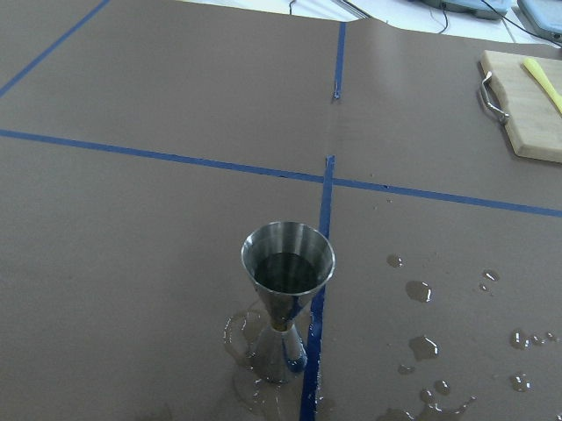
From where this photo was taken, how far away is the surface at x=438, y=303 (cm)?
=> 32.8 cm or so.
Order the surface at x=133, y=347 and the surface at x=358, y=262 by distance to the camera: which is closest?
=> Looks like the surface at x=133, y=347.
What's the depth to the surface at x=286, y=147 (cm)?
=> The surface at x=286, y=147 sits about 45.2 cm away.
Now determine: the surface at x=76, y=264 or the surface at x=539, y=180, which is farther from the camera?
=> The surface at x=539, y=180 lies farther out.
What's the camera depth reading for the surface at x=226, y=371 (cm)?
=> I'd estimate 28.1 cm.
